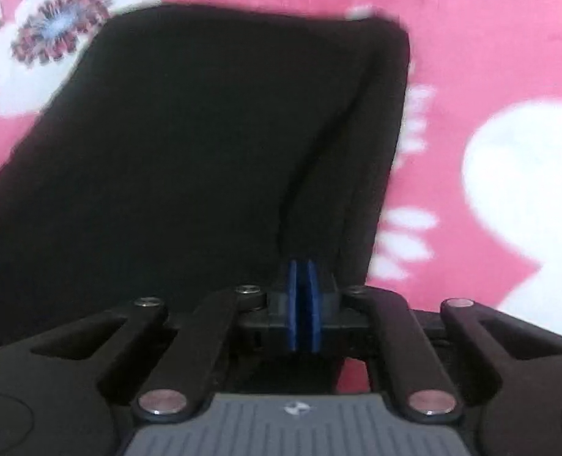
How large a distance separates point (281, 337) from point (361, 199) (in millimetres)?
115

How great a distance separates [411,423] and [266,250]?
0.446 feet

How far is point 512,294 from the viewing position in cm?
18.2

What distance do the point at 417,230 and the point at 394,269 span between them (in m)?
0.02

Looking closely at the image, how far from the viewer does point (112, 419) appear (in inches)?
2.23

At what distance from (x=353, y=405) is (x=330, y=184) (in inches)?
5.78

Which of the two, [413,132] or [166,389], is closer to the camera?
[166,389]

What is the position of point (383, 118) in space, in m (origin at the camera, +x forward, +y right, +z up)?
(0.217, 0.050, 0.053)

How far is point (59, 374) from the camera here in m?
0.06

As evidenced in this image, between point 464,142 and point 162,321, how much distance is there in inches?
7.84

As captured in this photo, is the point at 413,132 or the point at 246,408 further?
the point at 413,132

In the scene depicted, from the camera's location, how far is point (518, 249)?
0.631 ft

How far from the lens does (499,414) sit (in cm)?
5.5

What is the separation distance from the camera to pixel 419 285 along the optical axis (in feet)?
0.64

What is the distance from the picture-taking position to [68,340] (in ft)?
0.25

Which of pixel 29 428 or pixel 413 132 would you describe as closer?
pixel 29 428

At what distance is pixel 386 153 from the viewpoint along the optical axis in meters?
0.21

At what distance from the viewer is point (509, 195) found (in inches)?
8.20

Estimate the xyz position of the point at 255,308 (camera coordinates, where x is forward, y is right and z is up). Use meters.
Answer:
(0.099, -0.005, -0.018)

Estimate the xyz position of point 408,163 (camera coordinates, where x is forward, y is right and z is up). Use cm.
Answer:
(22.5, 6.5, 3.2)
